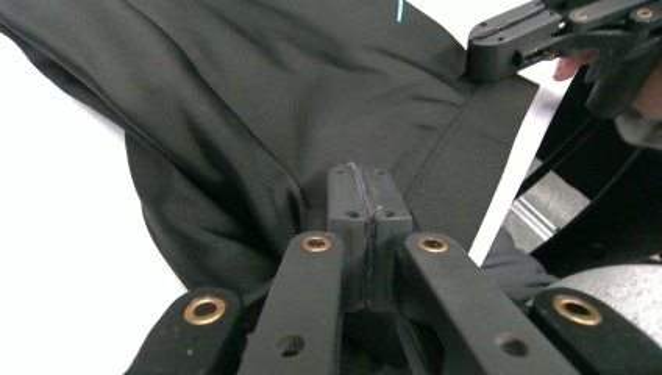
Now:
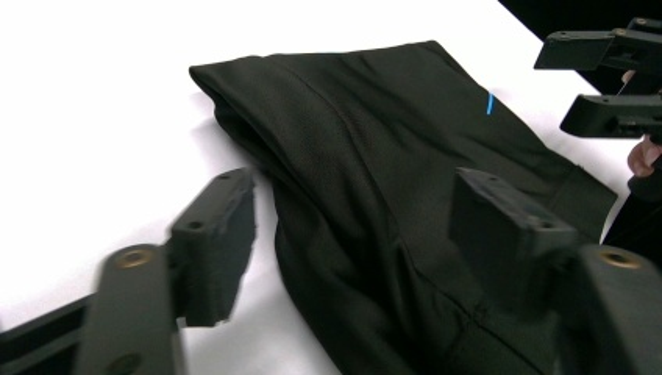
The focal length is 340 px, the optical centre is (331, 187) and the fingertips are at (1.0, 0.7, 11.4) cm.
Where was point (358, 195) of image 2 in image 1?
[206, 131]
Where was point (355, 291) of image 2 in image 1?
[231, 243]
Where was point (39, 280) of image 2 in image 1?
out of view
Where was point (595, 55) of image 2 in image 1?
out of view
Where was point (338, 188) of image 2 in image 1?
[179, 126]
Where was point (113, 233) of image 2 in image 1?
out of view
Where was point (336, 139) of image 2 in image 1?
[168, 66]
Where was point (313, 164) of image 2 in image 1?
[142, 101]
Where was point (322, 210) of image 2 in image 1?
[166, 154]
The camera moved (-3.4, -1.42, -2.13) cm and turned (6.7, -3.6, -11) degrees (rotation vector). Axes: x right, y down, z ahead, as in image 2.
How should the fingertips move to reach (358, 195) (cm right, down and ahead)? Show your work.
Same point in image 1: (206, 131)
Lens distortion: small
Without the rotation = (206, 131) rotated by (-6.7, 3.6, 11) degrees = (240, 152)
Disparity in x = 240 − 358 = -118 px
Pixels from centre = 240 − 331 = -91 px
Depth = (focal length × move right − pixels from centre × move ahead) ÷ disparity = (340 × (-3.4) − (-91) × (-2.13)) ÷ (-118) = (-1156 − 193.83) ÷ (-118) = -1349.83 ÷ (-118) = 11.4 cm
Right of the camera = (x − centre x) × depth ÷ focal length = (358 − 331) × 11.4 ÷ 340 = 0.9 cm
Down from the camera = (y − centre y) × depth ÷ focal length = (195 − 187) × 11.4 ÷ 340 = 0.3 cm
Offset = (right, down, depth) − fingertips = (0.9, 0.3, 11.4) − (1.0, 0.7, 11.4) = (-0.1, -0.4, 0.0) cm
Would the fingertips close on that exact spot? yes
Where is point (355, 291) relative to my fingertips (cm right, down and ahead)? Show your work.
Same point in image 1: (231, 243)
Lens distortion: small
Without the rotation = (231, 243) rotated by (-6.7, 3.6, 11) degrees = (239, 265)
Disparity in x = 239 − 355 = -116 px
Pixels from centre = 239 − 331 = -92 px
Depth = (focal length × move right − pixels from centre × move ahead) ÷ disparity = (340 × (-3.4) − (-92) × (-2.13)) ÷ (-116) = (-1156 − 195.96) ÷ (-116) = -1351.96 ÷ (-116) = 11.7 cm
Right of the camera = (x − centre x) × depth ÷ focal length = (355 − 331) × 11.7 ÷ 340 = 0.8 cm
Down from the camera = (y − centre y) × depth ÷ focal length = (291 − 187) × 11.7 ÷ 340 = 3.6 cm
Offset = (right, down, depth) − fingertips = (0.8, 3.6, 11.7) − (1.0, 0.7, 11.4) = (-0.2, 2.9, 0.3) cm
Would the fingertips close on that exact spot? no
